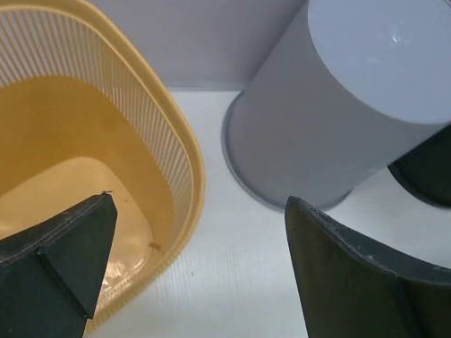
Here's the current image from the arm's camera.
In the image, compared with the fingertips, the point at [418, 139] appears higher.
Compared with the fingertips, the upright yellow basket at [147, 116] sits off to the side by 2 in left.
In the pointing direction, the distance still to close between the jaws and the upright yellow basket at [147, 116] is 5 in.
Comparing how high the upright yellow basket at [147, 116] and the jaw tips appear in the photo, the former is higher.
